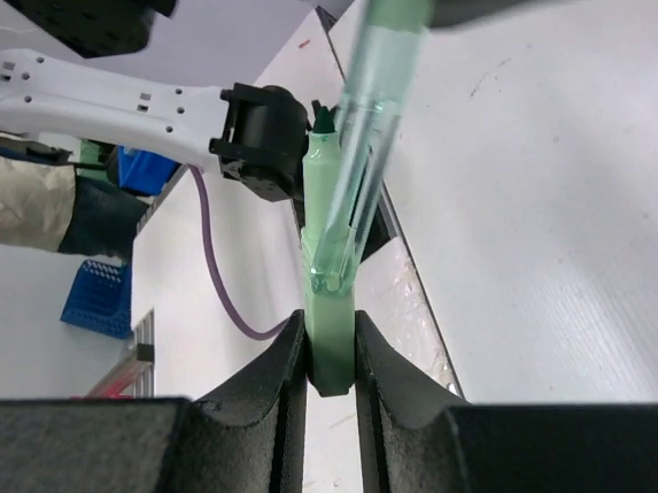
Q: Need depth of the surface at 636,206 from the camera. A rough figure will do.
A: Around 275 mm
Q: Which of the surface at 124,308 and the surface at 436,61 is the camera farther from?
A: The surface at 124,308
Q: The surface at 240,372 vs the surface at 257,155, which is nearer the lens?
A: The surface at 240,372
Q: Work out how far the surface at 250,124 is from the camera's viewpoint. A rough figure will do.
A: Around 382 mm
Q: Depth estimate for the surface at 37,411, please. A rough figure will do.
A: Around 34 mm
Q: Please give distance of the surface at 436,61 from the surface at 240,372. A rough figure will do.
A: Around 419 mm
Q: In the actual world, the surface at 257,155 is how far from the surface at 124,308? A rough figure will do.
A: Around 2157 mm
